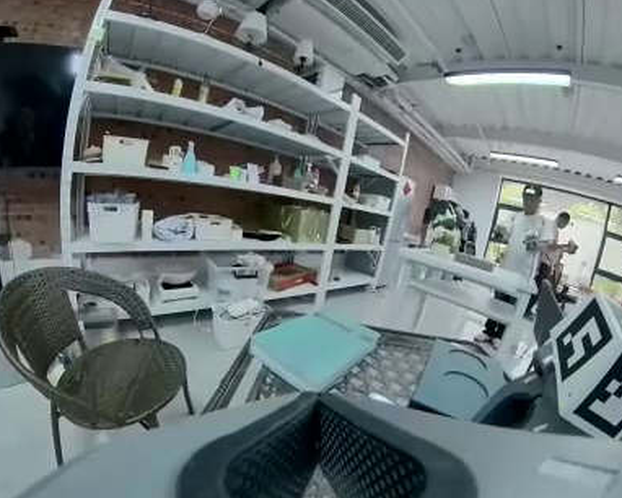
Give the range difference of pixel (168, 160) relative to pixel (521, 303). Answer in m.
0.3 metres.
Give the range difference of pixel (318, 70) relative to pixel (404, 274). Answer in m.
0.3 metres.
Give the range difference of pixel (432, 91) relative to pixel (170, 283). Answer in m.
1.5 metres.
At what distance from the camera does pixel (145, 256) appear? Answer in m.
1.8 metres.
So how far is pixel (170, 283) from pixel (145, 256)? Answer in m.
0.5 metres.
